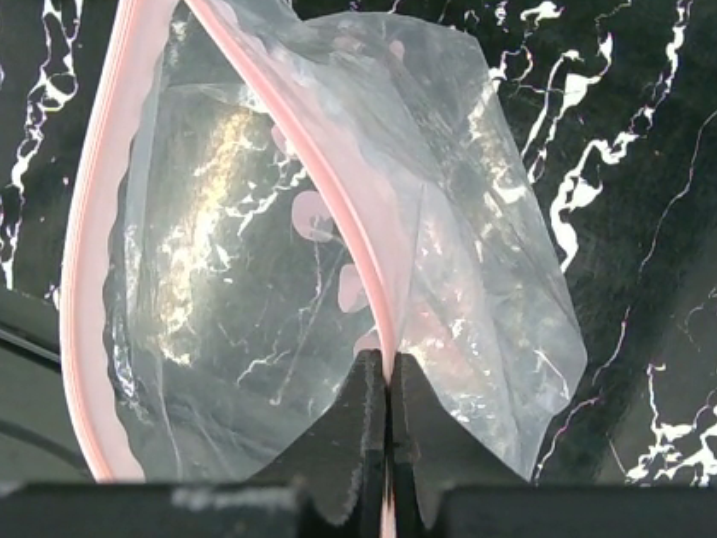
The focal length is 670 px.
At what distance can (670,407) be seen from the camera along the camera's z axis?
40.9 cm

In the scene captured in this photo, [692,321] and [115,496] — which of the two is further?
[692,321]

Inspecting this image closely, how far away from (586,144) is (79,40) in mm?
316

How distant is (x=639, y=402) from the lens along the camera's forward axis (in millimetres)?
410

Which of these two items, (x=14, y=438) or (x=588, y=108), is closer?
(x=588, y=108)

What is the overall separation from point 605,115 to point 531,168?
53 mm

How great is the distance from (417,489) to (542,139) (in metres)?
0.35

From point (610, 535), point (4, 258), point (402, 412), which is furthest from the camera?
point (4, 258)

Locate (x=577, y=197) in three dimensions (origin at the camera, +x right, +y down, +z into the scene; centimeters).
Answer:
(13.3, -4.3, 39.8)

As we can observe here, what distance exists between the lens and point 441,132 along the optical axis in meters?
0.28

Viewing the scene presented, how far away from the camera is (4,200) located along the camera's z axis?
1.450ft

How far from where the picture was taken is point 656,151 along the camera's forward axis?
1.275 feet

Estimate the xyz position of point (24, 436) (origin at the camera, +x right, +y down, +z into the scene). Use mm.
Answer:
(-225, 113, 460)

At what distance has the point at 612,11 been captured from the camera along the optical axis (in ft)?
1.25

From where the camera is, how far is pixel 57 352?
0.46 metres

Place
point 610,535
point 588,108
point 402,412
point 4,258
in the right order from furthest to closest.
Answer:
point 4,258 → point 588,108 → point 402,412 → point 610,535

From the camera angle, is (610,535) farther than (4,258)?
No

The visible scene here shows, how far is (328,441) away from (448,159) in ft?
0.67

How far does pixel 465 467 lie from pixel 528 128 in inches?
13.48

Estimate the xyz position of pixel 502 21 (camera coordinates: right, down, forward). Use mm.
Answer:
(85, -145, 389)

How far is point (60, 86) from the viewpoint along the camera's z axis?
1.400 feet

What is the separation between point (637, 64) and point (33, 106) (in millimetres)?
371

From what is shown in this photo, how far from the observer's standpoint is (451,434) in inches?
3.78
